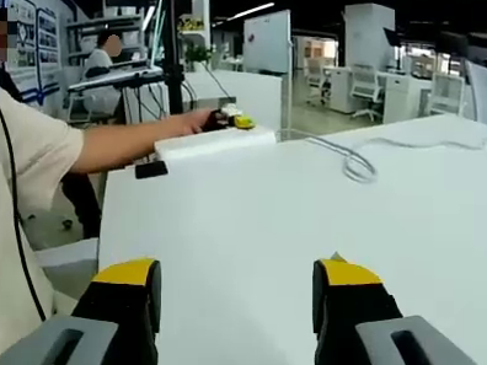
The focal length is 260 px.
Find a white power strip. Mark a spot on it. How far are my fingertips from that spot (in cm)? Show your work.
Where the fingertips would meet: at (258, 251), depth ≈ 12.8 cm
White power strip: at (181, 148), depth ≈ 44.2 cm
Forward = object depth − fingertip depth = 44.2 − 12.8 = 31.4 cm
Right of the fingertips ≈ -10.7 cm
Down from the fingertips ≈ -5.1 cm
Straight-line distance = √(forward² + right² + down²) = √(31.4² + (-10.7)² + (-5.1)²) = 33.6 cm
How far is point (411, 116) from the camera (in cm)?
295.9
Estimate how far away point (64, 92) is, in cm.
355.9
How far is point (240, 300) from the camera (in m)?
0.165
